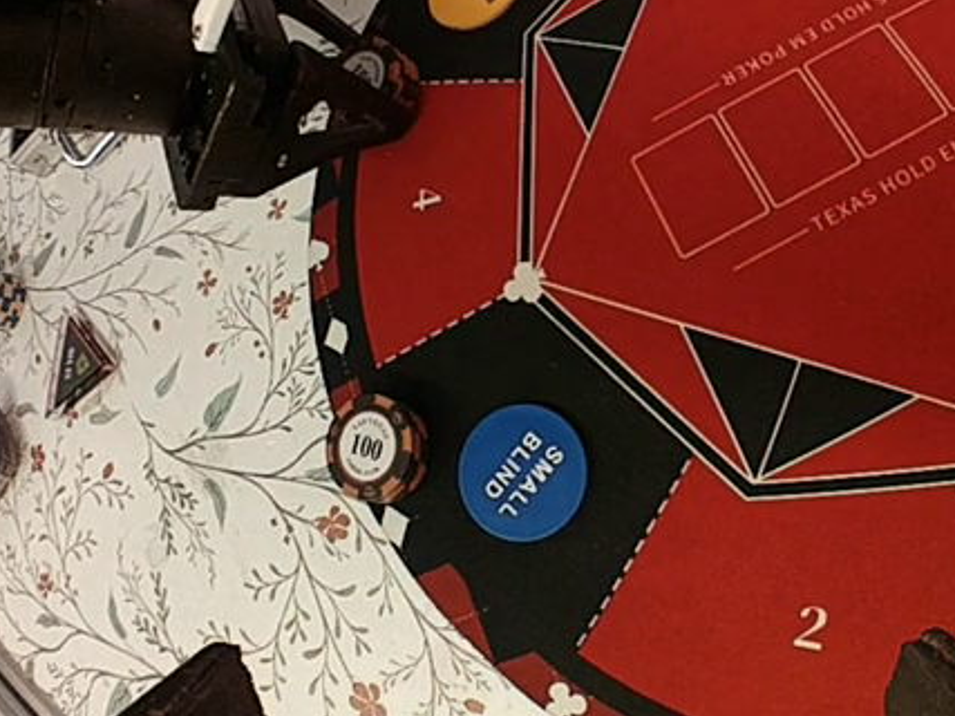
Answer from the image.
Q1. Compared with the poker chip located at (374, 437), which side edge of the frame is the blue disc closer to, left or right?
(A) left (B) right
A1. B

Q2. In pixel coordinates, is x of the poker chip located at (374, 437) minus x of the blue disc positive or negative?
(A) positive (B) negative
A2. B

